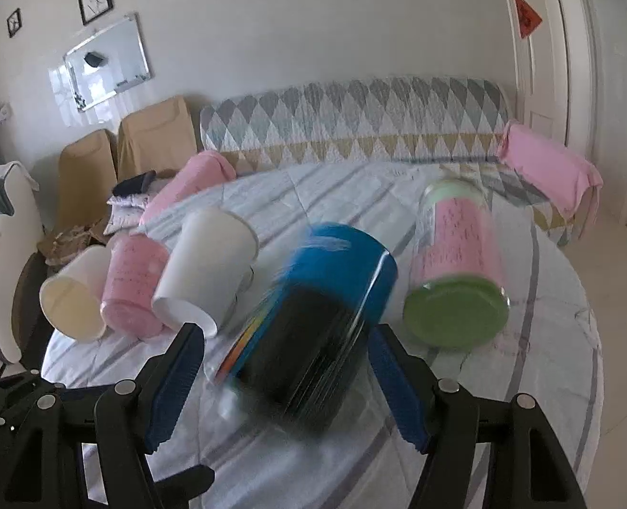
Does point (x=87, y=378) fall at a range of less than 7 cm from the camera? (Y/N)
N
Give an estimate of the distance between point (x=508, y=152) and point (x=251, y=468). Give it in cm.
157.6 cm
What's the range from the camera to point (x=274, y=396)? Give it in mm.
113 mm
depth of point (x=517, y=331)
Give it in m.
0.166 m
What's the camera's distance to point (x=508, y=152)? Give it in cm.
116.7 cm
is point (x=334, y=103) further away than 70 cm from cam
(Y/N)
Y
